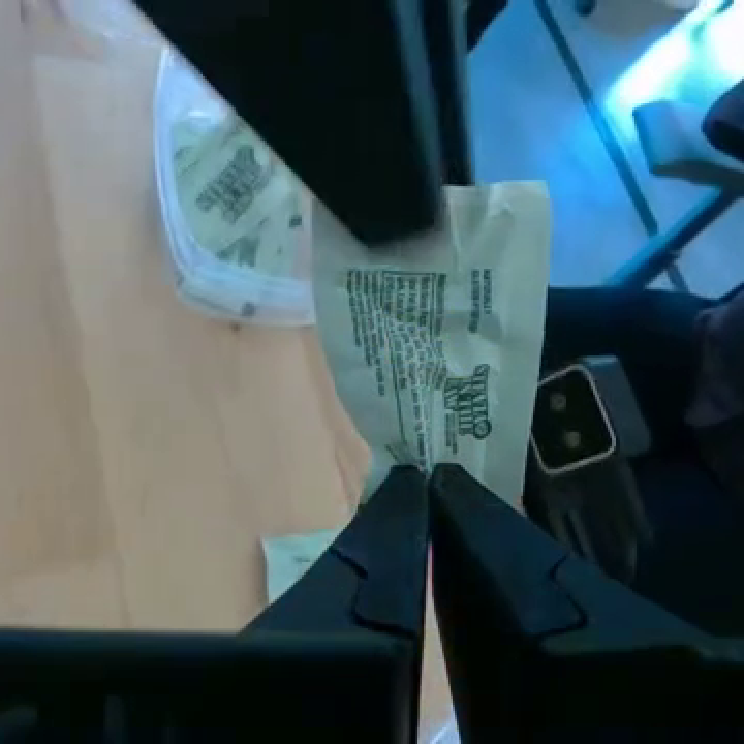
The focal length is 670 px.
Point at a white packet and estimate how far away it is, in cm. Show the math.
Position in the image: (428, 300)
Endpoints: (323, 344), (540, 344)
Apparent size = 540 - 323 = 217 px
Real size: about 3.4 cm
Distance = focal length * real size / apparent size = 670 * 3.4 / 217 = 10.5 cm
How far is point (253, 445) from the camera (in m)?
0.277
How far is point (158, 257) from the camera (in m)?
0.293
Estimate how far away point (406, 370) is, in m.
0.105
